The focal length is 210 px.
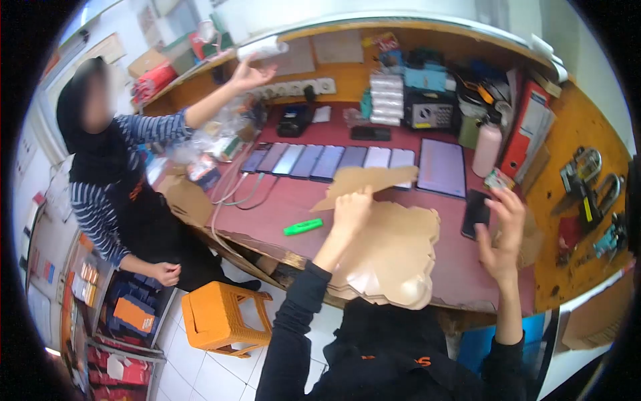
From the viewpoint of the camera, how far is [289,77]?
866mm

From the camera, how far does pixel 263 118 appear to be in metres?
0.95

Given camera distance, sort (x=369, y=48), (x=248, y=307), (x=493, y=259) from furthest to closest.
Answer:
(x=248, y=307) → (x=369, y=48) → (x=493, y=259)

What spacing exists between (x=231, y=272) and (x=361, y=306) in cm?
112.3

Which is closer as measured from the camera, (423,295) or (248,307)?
(423,295)

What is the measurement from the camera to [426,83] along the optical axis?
55.7cm

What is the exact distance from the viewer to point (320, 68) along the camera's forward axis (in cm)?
79.9

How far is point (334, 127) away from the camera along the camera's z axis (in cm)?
78.9

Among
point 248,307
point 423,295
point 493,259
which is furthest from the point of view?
point 248,307

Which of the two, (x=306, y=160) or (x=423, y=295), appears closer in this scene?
(x=423, y=295)

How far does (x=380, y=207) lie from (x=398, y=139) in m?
0.33

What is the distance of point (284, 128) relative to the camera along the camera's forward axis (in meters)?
0.78

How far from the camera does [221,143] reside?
77.6 centimetres

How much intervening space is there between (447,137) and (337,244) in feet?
1.95

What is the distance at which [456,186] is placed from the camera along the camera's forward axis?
20.07 inches

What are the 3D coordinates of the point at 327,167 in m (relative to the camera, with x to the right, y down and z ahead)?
(-0.002, -0.124, 0.649)

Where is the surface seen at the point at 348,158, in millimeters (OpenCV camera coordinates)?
(66, -155, 657)

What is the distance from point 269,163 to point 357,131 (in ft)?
1.15

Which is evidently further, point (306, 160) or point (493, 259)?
point (306, 160)

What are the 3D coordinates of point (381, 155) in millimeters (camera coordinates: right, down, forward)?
(173, -165, 633)

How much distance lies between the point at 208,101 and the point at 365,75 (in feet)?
2.10

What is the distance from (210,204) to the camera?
0.68m

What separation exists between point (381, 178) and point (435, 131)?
338 mm
